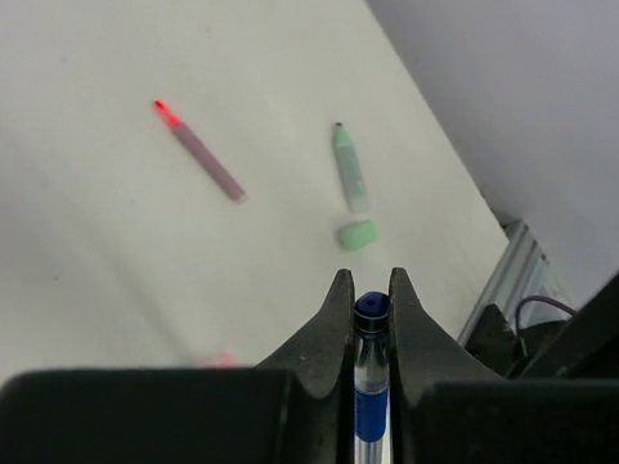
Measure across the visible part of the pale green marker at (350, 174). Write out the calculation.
True size ≈ 10.3 cm
Edges: (338, 122), (360, 212)
Size in the image = √((360 − 338)² + (212 − 122)²) = 93 px
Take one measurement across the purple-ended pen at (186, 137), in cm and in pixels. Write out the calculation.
True size ≈ 10.5 cm
Edges: (155, 102), (243, 201)
Size in the image = √((243 − 155)² + (201 − 102)²) = 132 px
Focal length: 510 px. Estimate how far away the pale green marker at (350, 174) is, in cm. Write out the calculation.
Depth = focal length × true size ÷ size in the image = 510 × 10.3 ÷ 93 = 56.5 cm
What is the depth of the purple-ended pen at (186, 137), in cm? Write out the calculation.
Depth = focal length × true size ÷ size in the image = 510 × 10.5 ÷ 132 = 40.6 cm
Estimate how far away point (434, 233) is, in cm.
62.8
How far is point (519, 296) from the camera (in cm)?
72.5
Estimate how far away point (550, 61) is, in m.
0.680
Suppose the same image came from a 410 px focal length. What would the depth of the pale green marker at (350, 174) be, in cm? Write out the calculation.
Depth = focal length × true size ÷ size in the image = 410 × 10.3 ÷ 93 = 45.4 cm
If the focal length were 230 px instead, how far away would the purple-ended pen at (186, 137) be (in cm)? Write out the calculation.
Depth = focal length × true size ÷ size in the image = 230 × 10.5 ÷ 132 = 18.3 cm
